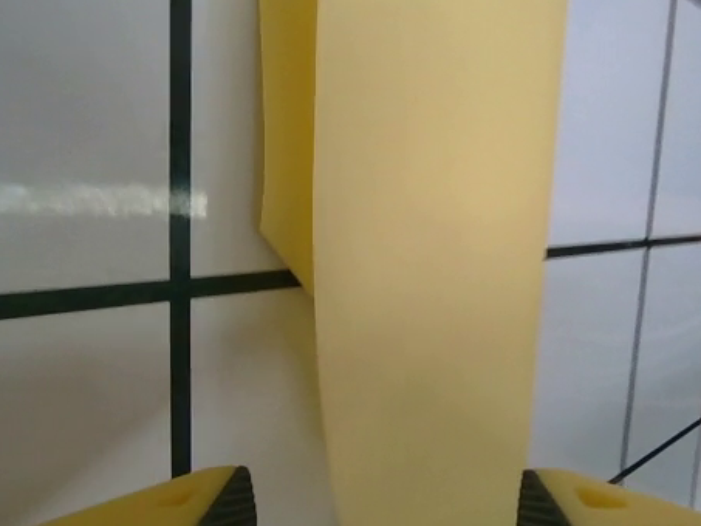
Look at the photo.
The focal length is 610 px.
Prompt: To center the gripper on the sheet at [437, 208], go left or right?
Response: Right, that's it.

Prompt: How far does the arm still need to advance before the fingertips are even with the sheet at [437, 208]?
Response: Around 71 mm to go.

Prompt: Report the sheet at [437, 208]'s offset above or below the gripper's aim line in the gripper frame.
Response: You'd move 20 mm up.

